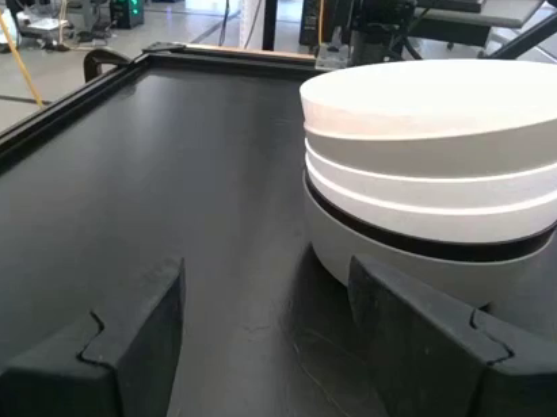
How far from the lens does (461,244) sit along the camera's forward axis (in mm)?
232

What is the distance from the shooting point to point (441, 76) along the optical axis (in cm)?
29.5

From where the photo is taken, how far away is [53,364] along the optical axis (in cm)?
5.5

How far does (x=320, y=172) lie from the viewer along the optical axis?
10.23 inches

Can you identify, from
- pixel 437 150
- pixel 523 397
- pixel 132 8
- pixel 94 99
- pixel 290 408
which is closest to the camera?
pixel 523 397

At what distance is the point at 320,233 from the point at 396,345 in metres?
0.202

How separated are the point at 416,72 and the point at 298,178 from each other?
0.168 metres

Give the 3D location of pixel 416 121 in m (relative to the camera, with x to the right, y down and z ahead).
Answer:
(0.062, -0.040, 0.206)

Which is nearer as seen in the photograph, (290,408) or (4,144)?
(290,408)

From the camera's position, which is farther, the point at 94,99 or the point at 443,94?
the point at 94,99

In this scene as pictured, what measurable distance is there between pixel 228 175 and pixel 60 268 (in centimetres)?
18.7

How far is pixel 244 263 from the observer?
1.070ft

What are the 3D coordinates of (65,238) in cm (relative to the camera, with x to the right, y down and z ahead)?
(-16.8, 2.4, 32.9)

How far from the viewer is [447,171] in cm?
21.3

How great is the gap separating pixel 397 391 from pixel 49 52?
495.3cm

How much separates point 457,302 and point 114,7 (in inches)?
234.02

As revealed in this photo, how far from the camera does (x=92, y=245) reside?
0.326 metres

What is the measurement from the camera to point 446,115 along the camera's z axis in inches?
7.90

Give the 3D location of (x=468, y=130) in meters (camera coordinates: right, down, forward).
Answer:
(0.083, -0.034, 0.202)

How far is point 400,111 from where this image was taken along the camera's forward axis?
0.676 ft

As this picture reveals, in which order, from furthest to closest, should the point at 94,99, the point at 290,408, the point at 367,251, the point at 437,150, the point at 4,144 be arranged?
the point at 94,99
the point at 4,144
the point at 367,251
the point at 290,408
the point at 437,150

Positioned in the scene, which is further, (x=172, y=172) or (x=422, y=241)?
(x=172, y=172)
